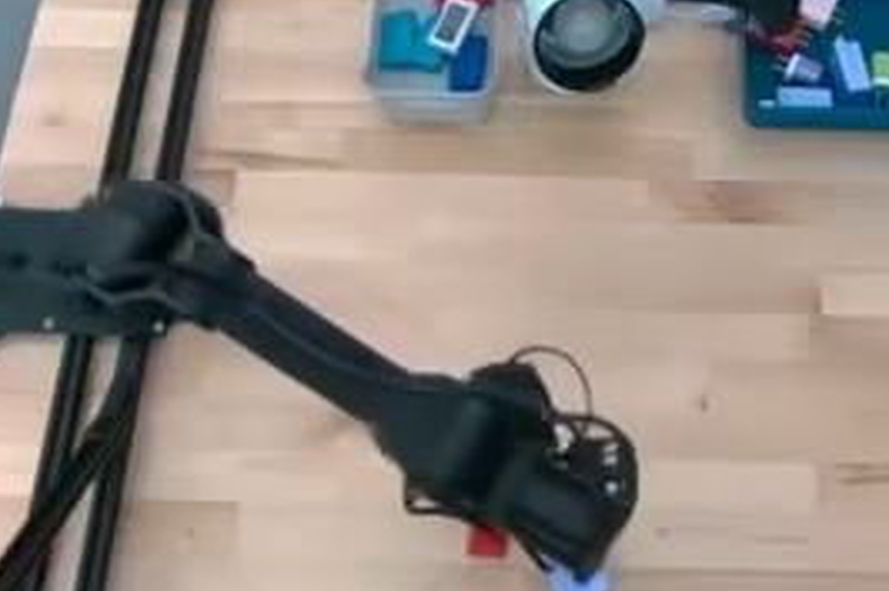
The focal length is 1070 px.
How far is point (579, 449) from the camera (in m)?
0.83
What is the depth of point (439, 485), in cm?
65.5
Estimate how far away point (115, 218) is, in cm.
68.6
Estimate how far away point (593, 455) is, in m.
0.82
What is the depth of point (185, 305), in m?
0.64
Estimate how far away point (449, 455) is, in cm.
66.1
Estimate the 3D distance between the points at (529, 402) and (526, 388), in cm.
1.2
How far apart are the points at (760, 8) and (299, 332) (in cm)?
36.7
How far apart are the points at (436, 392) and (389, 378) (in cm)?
3.1
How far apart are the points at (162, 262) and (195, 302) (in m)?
0.08
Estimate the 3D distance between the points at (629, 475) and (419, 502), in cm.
16.9
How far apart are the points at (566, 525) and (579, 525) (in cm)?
0.9
